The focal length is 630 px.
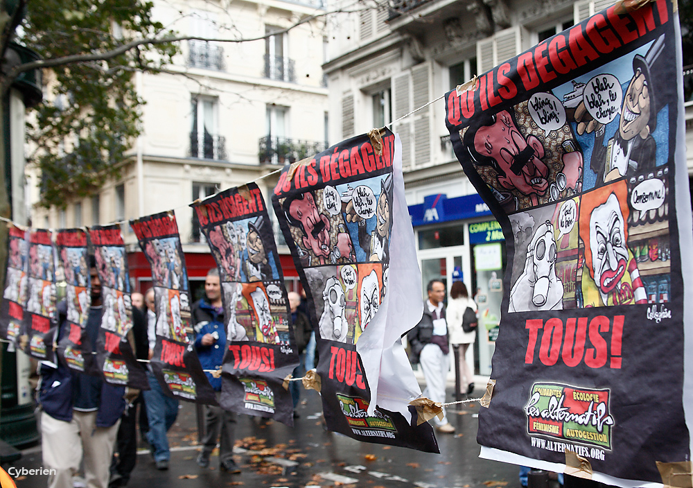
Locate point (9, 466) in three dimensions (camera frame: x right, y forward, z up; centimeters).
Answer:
(-386, 721, -255)

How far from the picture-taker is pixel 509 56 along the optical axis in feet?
36.9

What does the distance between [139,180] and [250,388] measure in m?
20.1

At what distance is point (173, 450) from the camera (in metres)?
7.83

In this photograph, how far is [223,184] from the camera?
81.6 feet

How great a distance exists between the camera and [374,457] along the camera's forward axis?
6957 millimetres

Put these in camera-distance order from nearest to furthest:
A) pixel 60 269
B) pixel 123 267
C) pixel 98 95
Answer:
pixel 123 267
pixel 60 269
pixel 98 95

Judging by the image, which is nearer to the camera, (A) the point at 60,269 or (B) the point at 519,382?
(B) the point at 519,382

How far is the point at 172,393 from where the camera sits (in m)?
5.21

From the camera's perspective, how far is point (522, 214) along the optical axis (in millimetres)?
2850

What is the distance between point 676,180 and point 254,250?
118 inches

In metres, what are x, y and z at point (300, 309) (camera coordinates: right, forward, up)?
(-0.78, 10.66, -1.11)

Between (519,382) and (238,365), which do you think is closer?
(519,382)

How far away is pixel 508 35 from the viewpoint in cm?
1158

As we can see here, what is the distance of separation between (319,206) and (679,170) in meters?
2.20

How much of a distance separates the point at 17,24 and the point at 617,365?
23.0 ft

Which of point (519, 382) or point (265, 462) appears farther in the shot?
point (265, 462)

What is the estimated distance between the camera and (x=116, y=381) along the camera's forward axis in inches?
216

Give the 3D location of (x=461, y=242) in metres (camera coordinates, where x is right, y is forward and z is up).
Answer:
(2.30, 12.57, 0.02)

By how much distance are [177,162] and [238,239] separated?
793 inches

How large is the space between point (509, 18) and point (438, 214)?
392cm

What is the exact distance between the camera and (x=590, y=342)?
246cm

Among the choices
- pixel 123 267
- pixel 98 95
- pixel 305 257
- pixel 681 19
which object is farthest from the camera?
pixel 98 95
